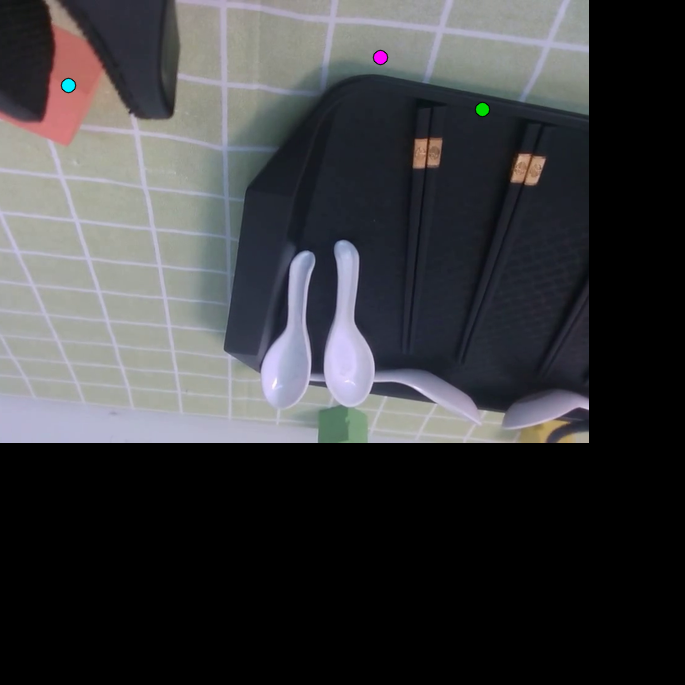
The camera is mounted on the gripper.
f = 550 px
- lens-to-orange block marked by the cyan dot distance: 286mm.
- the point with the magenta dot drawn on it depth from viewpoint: 281mm.
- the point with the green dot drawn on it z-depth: 291mm.
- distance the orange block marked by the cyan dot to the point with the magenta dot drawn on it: 158mm.
